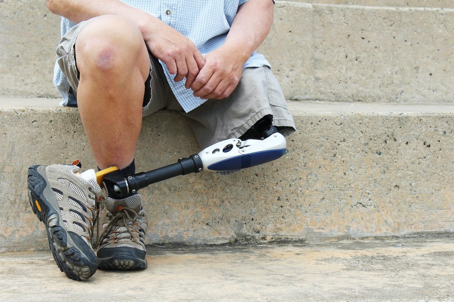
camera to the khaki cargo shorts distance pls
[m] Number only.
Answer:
2.05
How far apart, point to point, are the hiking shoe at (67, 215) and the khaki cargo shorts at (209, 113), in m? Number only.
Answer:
0.53
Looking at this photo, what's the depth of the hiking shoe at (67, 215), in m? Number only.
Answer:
1.72
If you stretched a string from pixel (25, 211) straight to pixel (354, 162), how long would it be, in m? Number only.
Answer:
0.97
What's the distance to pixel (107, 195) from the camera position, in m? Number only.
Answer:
1.87
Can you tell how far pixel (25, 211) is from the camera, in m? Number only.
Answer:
2.05
